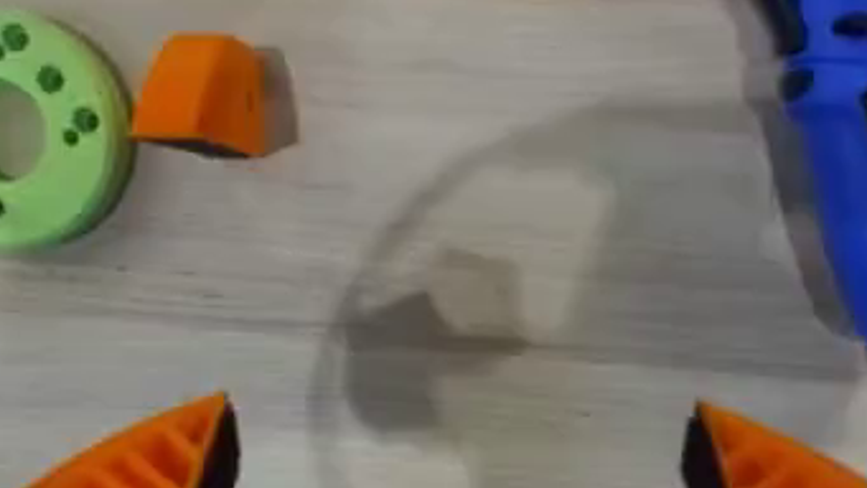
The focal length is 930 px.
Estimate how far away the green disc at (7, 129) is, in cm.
33.9
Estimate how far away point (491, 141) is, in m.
0.359
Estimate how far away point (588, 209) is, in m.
0.361
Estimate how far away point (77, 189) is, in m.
0.349
